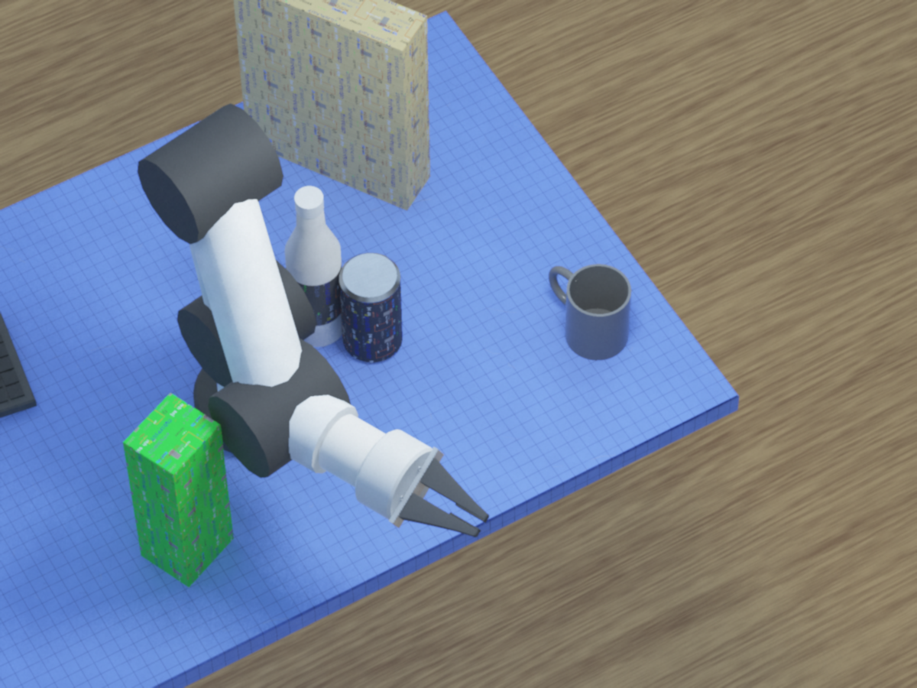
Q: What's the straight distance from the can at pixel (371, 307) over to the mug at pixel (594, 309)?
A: 0.27 metres
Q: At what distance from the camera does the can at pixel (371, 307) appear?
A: 3.54 metres
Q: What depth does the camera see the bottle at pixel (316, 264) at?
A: 3.52 metres
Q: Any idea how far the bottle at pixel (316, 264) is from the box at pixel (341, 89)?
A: 0.22 metres
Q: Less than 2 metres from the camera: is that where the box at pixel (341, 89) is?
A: no
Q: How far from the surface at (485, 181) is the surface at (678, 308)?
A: 0.99 metres
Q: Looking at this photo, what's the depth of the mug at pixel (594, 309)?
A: 3.66 metres
